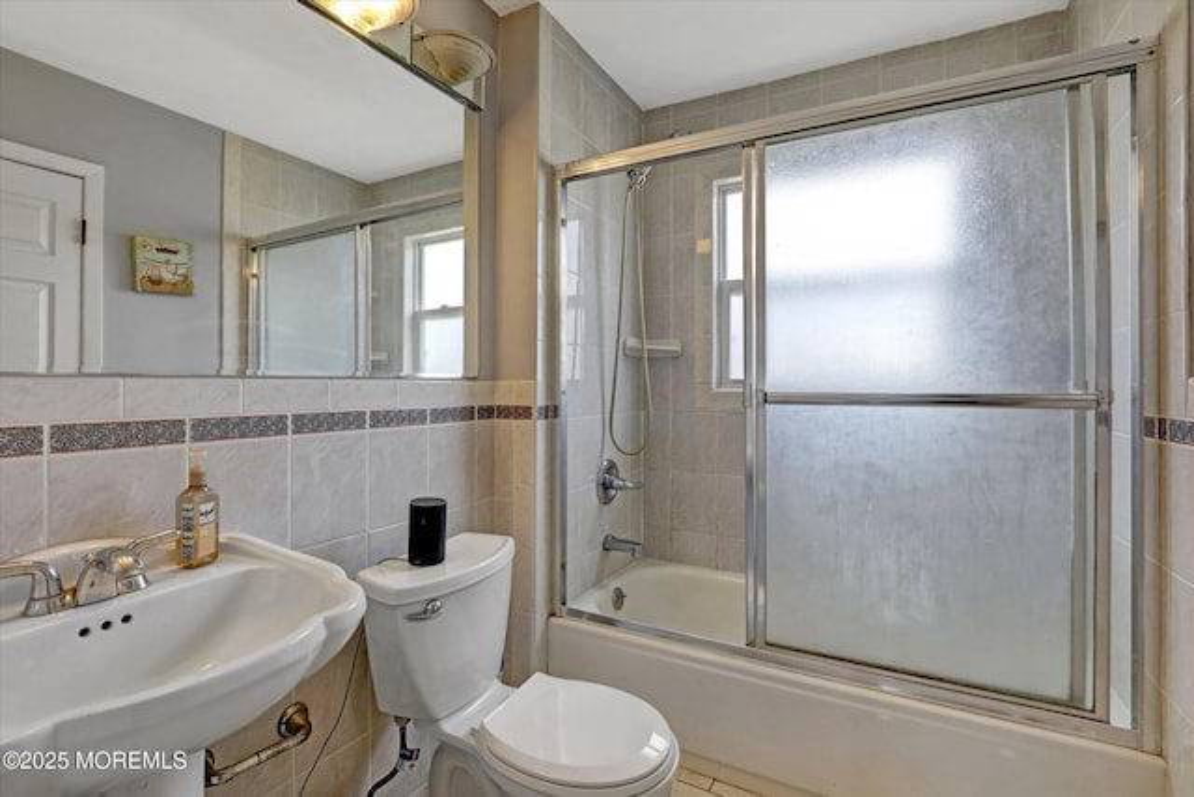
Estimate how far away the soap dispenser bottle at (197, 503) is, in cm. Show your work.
Edges: (197, 450), (196, 568)
Real span ≈ 21.4 cm
Span in pixels = √((197 − 196)² + (568 − 450)²) = 118 px
Focal length ≈ 560 px
Distance = focal length × real span ÷ span in pixels = 560 × 21.4 ÷ 118 = 101.6 cm
